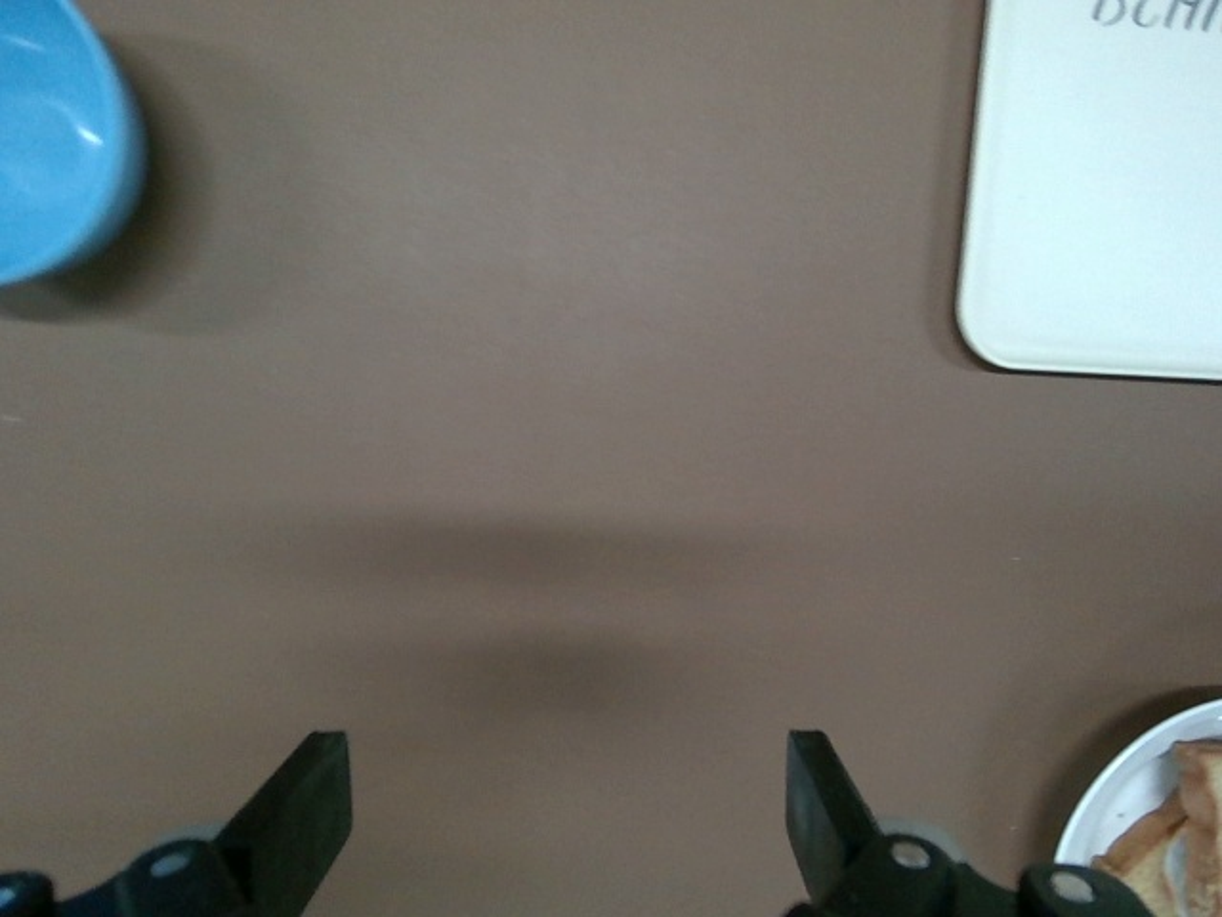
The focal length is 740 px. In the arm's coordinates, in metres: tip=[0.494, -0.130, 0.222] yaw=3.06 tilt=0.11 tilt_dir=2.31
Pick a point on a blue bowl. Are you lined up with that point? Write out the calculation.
Blue bowl: at (69, 115)
Going straight down, the gripper lands at: (562, 516)
Gap right in the image ≈ -0.215 m
Gap up in the image ≈ 0.193 m
Image right, in the arm's axes = (cos(yaw), sin(yaw)) = (cos(3.06), sin(3.06)) = (-0.997, 0.082)
Image up, in the arm's axes = (-sin(yaw), cos(yaw)) = (-0.082, -0.997)
Move = gap right · image right + gap up · image up = -0.215 · (-0.997, 0.082) + 0.193 · (-0.082, -0.997) = (0.199, -0.210) m
New position = tip + move = (0.494, -0.130) + (0.199, -0.210) = (0.693, -0.340) m
Distance to move = √(0.199² + (-0.210)²) = 0.289 m
Lined up (within 0.02 m)? 0.289 ≥ 0.02, so no
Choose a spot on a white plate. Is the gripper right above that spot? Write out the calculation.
White plate: at (1131, 788)
Going straight down, the gripper lands at: (562, 516)
Gap right in the image ≈ 0.326 m
Gap up in the image ≈ -0.173 m
Image right, in the arm's axes = (cos(yaw), sin(yaw)) = (cos(3.06), sin(3.06)) = (-0.997, 0.082)
Image up, in the arm's axes = (-sin(yaw), cos(yaw)) = (-0.082, -0.997)
Move = gap right · image right + gap up · image up = 0.326 · (-0.997, 0.082) + (-0.173) · (-0.082, -0.997) = (-0.311, 0.199) m
New position = tip + move = (0.494, -0.130) + (-0.311, 0.199) = (0.183, 0.069) m
Distance to move = √((-0.311)² + 0.199²) = 0.369 m
Lined up (within 0.02 m)? 0.369 ≥ 0.02, so no
